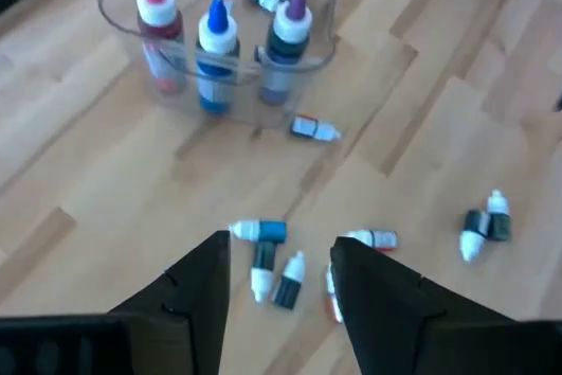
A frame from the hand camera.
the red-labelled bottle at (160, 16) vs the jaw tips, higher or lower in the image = Higher
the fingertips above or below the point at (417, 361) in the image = Above
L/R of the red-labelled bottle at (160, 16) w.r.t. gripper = Left
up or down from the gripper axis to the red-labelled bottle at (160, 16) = Up
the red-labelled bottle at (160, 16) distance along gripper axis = 17.9 centimetres
